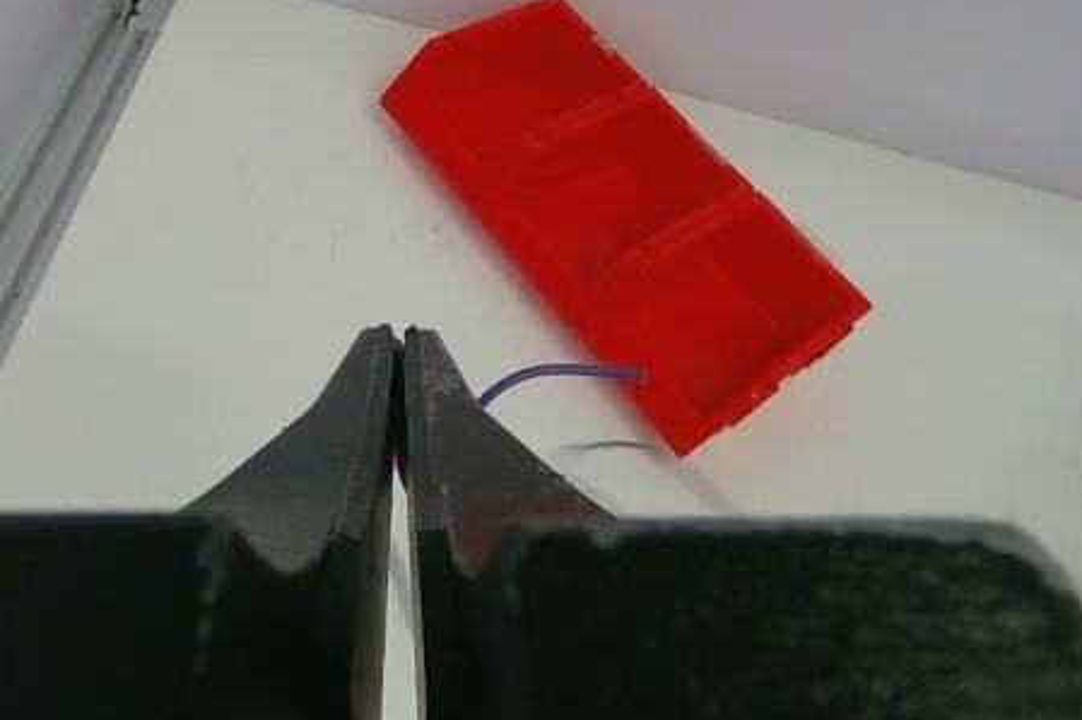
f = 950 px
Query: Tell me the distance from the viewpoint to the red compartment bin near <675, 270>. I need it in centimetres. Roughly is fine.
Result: 71 cm
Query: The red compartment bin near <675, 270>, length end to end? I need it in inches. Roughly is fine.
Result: 14 in
